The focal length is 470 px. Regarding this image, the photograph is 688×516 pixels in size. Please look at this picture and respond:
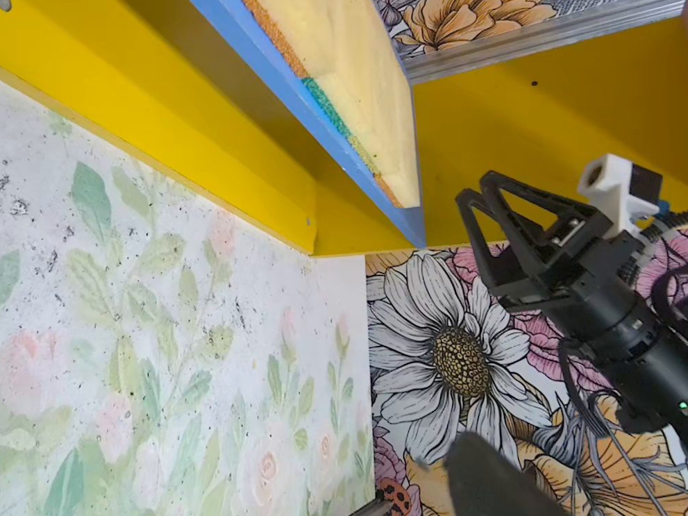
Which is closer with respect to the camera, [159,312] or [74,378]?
[74,378]

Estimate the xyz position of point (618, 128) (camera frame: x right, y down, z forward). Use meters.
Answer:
(0.262, -0.125, 0.539)

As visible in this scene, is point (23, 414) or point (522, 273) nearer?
point (23, 414)

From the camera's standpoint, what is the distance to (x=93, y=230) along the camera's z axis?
27.9 cm

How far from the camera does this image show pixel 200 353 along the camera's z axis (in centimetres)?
38.7

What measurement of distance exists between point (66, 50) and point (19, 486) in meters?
0.235

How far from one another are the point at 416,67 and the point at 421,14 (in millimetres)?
134

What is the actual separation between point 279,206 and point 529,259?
24.6cm

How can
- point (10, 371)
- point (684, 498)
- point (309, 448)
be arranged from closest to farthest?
point (10, 371) < point (309, 448) < point (684, 498)

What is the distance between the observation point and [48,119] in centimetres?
24.8

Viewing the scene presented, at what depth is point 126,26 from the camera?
11.80 inches

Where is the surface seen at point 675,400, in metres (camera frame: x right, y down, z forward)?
(0.223, 0.089, 0.416)

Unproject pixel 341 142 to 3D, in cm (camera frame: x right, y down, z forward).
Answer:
(-0.4, -7.4, 32.3)

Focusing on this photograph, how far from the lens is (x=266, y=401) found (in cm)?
48.9

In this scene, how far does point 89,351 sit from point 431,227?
0.411 meters

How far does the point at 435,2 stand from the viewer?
81.4 centimetres

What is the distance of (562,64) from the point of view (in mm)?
569

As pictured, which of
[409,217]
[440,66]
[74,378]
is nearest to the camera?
[74,378]

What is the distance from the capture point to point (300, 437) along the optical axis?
558 mm

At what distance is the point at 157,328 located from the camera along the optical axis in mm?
337

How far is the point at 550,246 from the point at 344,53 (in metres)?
0.224

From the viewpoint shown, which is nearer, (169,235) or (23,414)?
(23,414)

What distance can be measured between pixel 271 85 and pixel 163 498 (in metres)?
0.281
